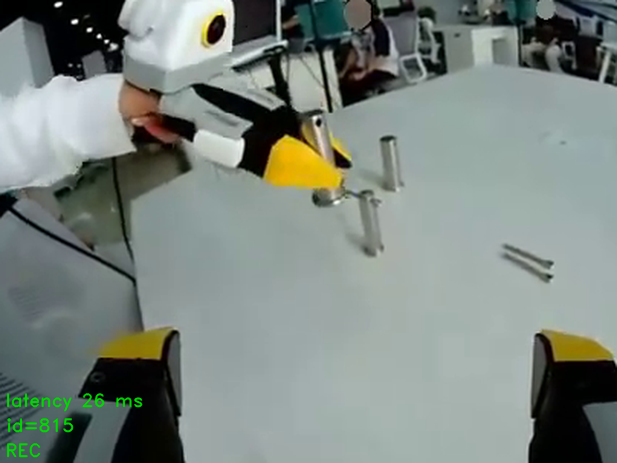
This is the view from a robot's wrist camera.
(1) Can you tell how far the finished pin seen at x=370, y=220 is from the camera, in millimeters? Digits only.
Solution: 273
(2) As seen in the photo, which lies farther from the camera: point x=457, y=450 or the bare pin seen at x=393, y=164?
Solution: bare pin seen at x=393, y=164
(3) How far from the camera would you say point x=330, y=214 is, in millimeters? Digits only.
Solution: 367
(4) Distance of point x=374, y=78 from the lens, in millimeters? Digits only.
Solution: 2211
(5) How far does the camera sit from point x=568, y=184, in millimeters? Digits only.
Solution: 294
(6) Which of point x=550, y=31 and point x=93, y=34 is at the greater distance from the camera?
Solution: point x=93, y=34
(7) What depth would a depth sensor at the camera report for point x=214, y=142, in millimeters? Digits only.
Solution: 191
